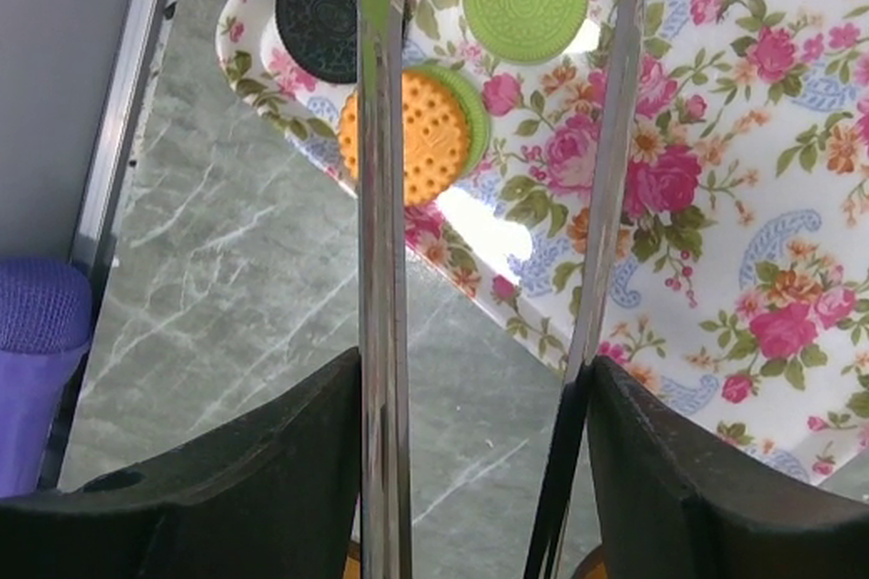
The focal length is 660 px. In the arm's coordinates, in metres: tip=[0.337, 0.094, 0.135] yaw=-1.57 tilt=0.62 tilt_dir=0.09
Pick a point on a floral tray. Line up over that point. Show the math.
Floral tray: at (833, 232)
Going straight down, the gripper lands at: (514, 255)
Gap right in the picture ~ 0.123 m
Gap up in the picture ~ 0.013 m
Picture right, in the arm's axes = (cos(yaw), sin(yaw)) = (cos(-1.57), sin(-1.57)) = (0.001, -1.000)
Picture up, in the arm's axes = (-sin(yaw), cos(yaw)) = (1.000, 0.001)
Move = gap right * picture right + gap up * picture up = 0.123 * (0.001, -1.000) + 0.013 * (1.000, 0.001) = (0.013, -0.123) m
Target = tip + move = (0.337, 0.094) + (0.013, -0.123) = (0.350, -0.029) m
Length of the move = sqrt(0.013**2 + (-0.123)**2) = 0.124 m
Lined up before the move (within 0.02 m)? 0.124 >= 0.02, so no
